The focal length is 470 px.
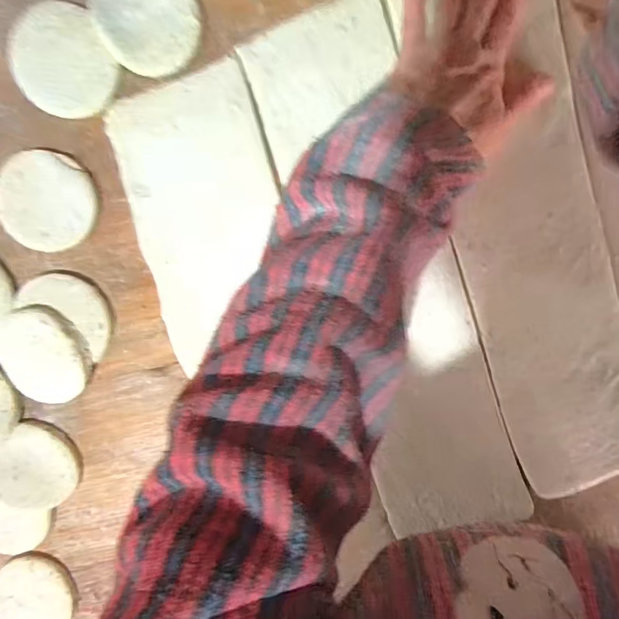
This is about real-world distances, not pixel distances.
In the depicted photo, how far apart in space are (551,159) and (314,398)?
0.895 feet

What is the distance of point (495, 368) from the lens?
1.210 ft

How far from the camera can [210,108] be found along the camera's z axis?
36.9 centimetres

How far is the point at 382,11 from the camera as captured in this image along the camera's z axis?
1.168 feet

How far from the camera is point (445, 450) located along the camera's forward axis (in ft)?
1.21

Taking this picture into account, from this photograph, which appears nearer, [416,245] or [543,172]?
[416,245]

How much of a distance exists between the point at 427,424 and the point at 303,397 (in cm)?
20.3

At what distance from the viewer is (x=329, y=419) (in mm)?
207

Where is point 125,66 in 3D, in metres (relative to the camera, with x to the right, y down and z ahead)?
(-0.134, -0.174, 0.370)

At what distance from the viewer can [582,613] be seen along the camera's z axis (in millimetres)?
200

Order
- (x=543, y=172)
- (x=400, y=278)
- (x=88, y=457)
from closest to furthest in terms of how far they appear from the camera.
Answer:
(x=400, y=278) < (x=543, y=172) < (x=88, y=457)

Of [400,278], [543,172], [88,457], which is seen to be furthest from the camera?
[88,457]

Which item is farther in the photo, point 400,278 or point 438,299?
point 438,299

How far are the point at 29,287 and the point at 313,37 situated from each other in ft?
0.95

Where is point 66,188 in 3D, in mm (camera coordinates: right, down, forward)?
(-186, -89, 378)

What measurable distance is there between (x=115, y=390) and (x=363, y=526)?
0.796 ft

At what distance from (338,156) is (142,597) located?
224 mm

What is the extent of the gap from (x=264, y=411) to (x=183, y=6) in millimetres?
317

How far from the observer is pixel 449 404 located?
1.206ft

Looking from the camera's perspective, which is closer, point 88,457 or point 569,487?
point 569,487

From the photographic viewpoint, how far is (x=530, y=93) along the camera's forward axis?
346 mm

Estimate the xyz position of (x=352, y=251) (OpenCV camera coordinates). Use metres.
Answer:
(0.021, -0.026, 0.227)

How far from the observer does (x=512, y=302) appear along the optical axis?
1.200ft
